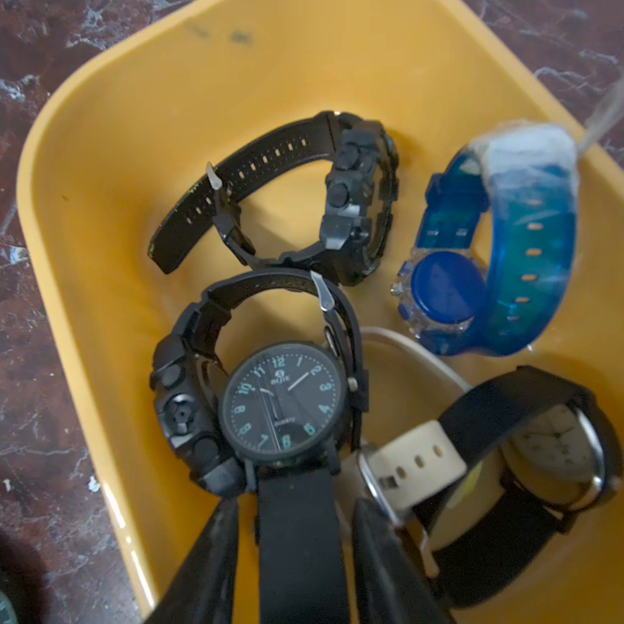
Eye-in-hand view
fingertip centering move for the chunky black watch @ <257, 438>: 1.1 cm left; 1.4 cm up
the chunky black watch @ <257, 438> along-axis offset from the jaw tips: 1.2 cm
